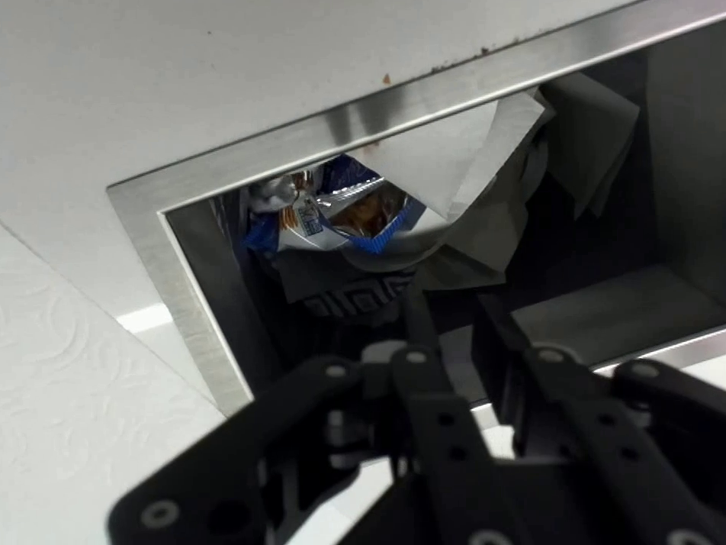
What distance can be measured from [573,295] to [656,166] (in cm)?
9.0

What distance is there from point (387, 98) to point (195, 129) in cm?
8.0

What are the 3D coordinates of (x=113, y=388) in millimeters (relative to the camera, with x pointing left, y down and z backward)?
(124, 57, -275)

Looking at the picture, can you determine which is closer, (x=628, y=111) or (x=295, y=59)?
(x=295, y=59)

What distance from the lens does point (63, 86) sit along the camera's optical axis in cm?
21.6

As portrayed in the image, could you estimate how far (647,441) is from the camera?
0.093 m

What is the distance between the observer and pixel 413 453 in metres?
0.091

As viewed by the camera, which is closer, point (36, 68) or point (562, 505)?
point (562, 505)

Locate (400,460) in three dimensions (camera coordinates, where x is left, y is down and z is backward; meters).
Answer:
(-0.007, 0.036, -0.108)

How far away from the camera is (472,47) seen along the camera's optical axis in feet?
0.740

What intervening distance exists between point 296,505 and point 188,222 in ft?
0.589

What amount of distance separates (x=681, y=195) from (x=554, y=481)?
0.270 m

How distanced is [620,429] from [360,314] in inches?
17.12

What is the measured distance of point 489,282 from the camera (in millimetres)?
521

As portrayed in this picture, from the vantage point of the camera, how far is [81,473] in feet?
0.967

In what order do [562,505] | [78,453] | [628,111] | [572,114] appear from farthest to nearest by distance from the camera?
[572,114] → [628,111] → [78,453] → [562,505]

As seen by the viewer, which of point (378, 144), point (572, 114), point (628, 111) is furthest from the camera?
point (572, 114)

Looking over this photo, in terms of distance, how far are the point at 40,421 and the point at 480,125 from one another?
29.4 cm

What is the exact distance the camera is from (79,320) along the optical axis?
257mm

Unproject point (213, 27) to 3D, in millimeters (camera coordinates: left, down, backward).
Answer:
(57, -94, -212)

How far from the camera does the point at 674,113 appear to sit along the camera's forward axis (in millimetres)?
292

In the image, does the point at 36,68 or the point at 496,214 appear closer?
the point at 36,68

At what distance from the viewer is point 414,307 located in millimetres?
157
